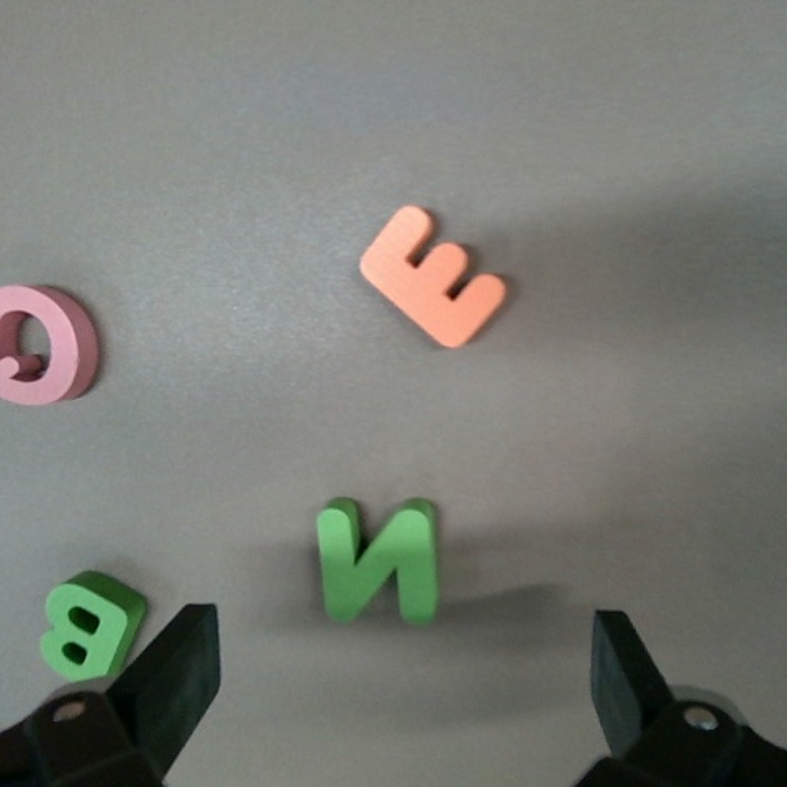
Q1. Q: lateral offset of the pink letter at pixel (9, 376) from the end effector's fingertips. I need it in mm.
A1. 107 mm left.

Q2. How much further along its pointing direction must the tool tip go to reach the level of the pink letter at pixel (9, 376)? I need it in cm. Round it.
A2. 1 cm.

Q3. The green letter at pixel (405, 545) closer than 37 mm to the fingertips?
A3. Yep.

